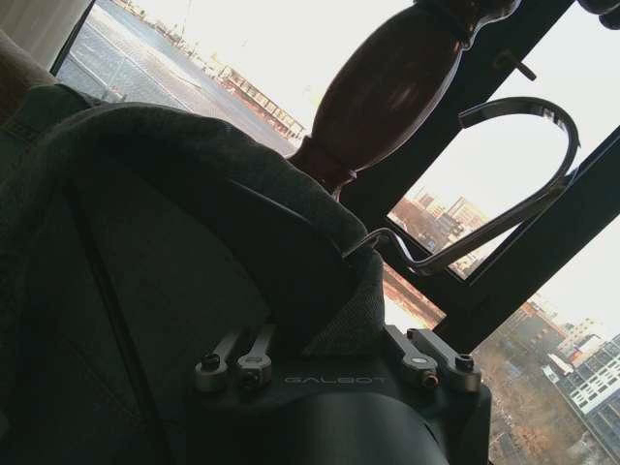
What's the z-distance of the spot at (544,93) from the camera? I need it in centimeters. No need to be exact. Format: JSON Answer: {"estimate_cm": 113}
